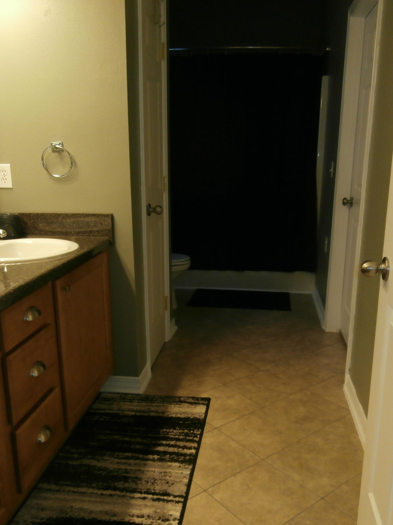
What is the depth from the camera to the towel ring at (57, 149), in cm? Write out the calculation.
Edge pixels: (57, 141), (57, 177)
Physical size across the line of sight ≈ 17.1 cm
Apparent size = 177 - 141 = 36 px
Focal length ≈ 480 px
Distance = focal length · physical size / apparent size = 480 · 17.1 / 36 = 228.0 cm
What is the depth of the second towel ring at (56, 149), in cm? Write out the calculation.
Edge pixels: (57, 141), (57, 177)
Physical size across the line of sight ≈ 17.1 cm
Apparent size = 177 - 141 = 36 px
Distance = focal length · physical size / apparent size = 480 · 17.1 / 36 = 228.0 cm
